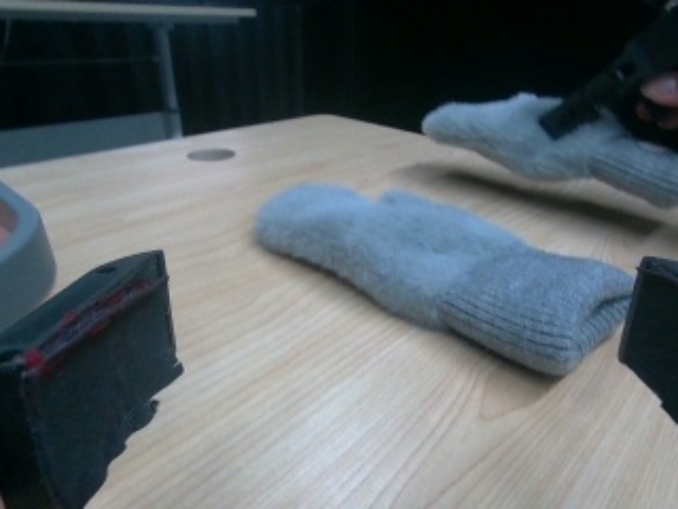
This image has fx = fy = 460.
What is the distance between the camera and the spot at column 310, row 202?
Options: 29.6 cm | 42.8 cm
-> 29.6 cm
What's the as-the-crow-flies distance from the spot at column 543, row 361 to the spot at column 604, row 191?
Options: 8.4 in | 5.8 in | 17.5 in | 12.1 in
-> 12.1 in
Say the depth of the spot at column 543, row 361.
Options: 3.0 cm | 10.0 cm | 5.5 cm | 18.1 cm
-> 18.1 cm
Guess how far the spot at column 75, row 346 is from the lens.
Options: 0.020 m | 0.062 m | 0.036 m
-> 0.062 m
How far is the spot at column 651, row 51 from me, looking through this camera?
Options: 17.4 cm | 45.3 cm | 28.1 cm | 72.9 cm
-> 28.1 cm
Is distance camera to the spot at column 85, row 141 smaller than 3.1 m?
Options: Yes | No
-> Yes
